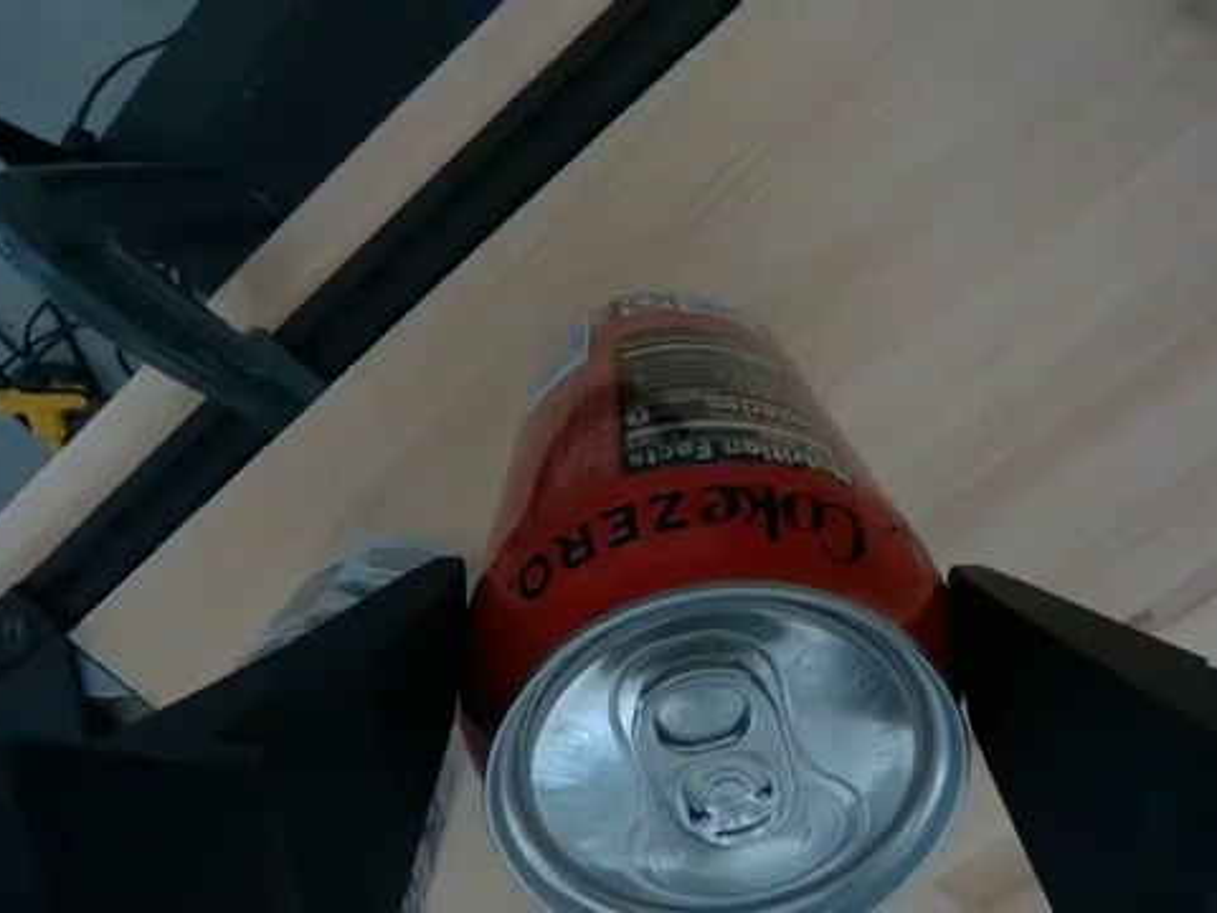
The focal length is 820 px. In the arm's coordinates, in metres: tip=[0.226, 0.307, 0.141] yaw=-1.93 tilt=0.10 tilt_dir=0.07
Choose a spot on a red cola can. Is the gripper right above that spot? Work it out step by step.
Red cola can: pixel (711, 531)
Spot straight below the gripper: (730, 608)
Error right in the picture ≈ -0.003 m
Error up in the picture ≈ 0.016 m
Picture right, in the arm's axes = (cos(yaw), sin(yaw)) = (cos(-1.93), sin(-1.93)) = (-0.352, -0.936)
Picture up, in the arm's axes = (-sin(yaw), cos(yaw)) = (0.936, -0.352)
Move = error right · picture right + error up · picture up = -0.003 · (-0.352, -0.936) + 0.016 · (0.936, -0.352) = (0.016, -0.003) m
New position = tip + move = (0.226, 0.307) + (0.016, -0.003) = (0.242, 0.304) m
Length of the move = √(0.016² + (-0.003)²) = 0.016 m
Lined up (within 0.02 m)? 0.016 < 0.02, so yes
